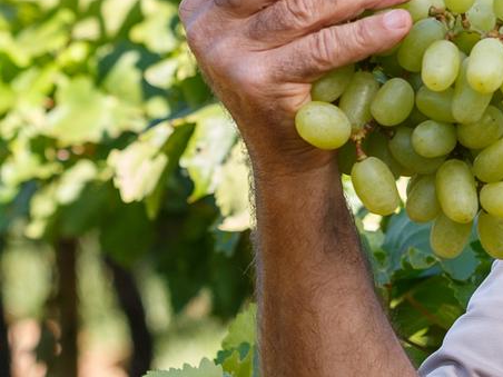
> From end to end, how long is the green grape at (467, 99), in inches?
1.2
> Quick check: how far is the green grape at (467, 99) from the grape bunch at (463, 85), in inches?
0.3
> Let me know whether the green grape at (467, 99) exceeds 2 inches in width. Return a boolean.
false
> Say the depth of the grape bunch. Use inches.
40.9
